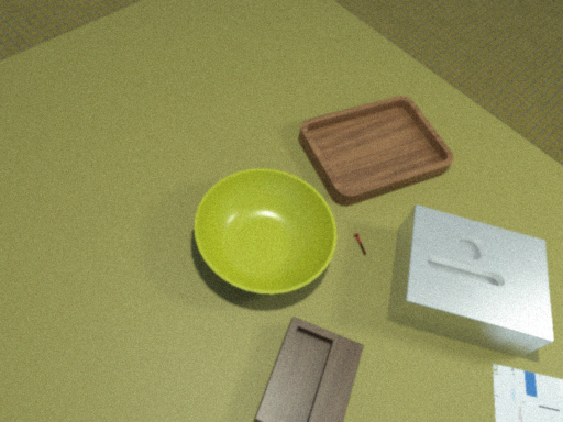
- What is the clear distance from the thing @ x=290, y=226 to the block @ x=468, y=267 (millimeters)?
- about 72 millimetres
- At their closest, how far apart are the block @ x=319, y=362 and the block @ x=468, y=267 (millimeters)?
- about 48 millimetres
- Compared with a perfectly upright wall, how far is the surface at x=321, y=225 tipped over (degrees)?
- about 33 deg
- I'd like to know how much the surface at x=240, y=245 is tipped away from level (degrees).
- about 0 deg
